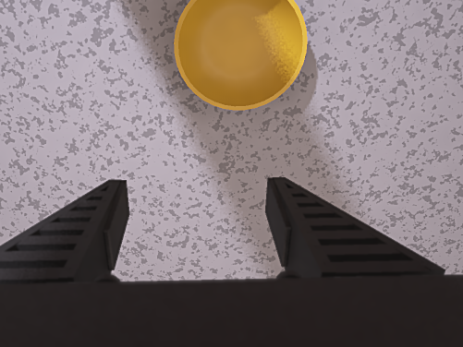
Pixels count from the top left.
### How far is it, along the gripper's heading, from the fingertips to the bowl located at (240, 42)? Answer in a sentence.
The fingertips would draw even with the bowl located at (240, 42) after a forward move of 6.4in.

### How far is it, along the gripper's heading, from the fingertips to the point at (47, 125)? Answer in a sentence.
The fingertips would draw even with the point at (47, 125) after a forward move of 6.7in.

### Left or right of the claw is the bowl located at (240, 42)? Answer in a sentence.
To bring the tool in line with the bowl located at (240, 42), nudge it right.

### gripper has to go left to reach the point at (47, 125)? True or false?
True.

